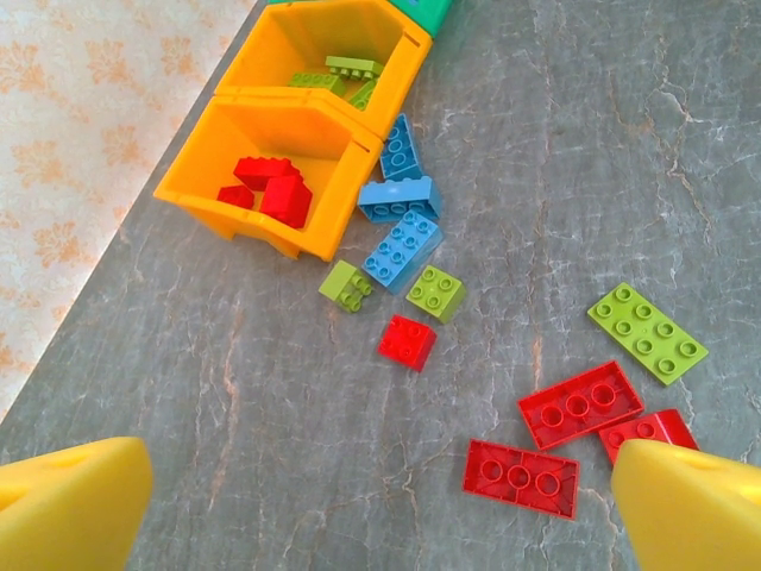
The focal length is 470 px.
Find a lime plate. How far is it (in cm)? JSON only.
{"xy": [648, 333], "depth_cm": 28.9}
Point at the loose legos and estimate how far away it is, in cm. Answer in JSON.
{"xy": [521, 478], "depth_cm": 27.6}
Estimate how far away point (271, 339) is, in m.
0.41
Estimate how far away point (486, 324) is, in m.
0.34
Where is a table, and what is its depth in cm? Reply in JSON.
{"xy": [595, 143], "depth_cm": 36.4}
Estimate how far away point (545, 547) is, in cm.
27.4
